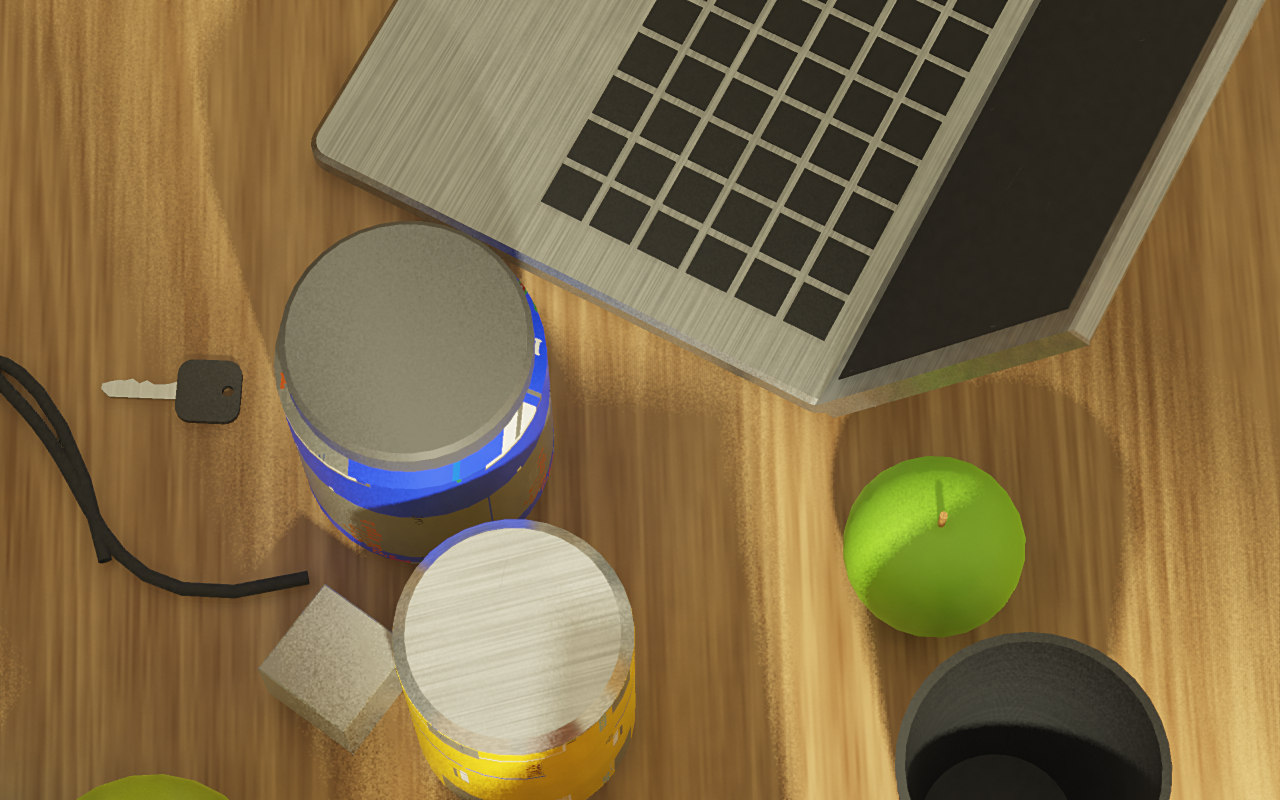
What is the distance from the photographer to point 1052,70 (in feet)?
3.58

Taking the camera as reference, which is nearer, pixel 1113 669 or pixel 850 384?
pixel 1113 669

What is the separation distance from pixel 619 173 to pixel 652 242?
2.8cm

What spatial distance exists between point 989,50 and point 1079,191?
16.8cm

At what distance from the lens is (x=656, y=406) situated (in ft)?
3.69

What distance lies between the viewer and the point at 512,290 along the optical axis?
3.333ft

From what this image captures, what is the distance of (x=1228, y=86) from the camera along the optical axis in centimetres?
116.3

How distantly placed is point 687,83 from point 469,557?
23.3 centimetres

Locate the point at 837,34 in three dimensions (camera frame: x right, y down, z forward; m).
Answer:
(0.070, -0.130, 1.155)

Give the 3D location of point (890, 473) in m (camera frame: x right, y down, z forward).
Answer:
(0.083, 0.024, 1.072)

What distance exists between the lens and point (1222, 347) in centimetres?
113.2

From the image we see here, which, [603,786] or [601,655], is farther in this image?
[603,786]

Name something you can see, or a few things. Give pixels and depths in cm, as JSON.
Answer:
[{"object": "block", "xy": [335, 669], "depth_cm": 106.0}]

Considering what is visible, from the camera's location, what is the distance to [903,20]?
1157mm

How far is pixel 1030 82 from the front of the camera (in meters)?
1.11

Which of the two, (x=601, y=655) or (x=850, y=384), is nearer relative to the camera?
(x=601, y=655)

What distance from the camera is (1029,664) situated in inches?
39.52

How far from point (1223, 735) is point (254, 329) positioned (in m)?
0.36
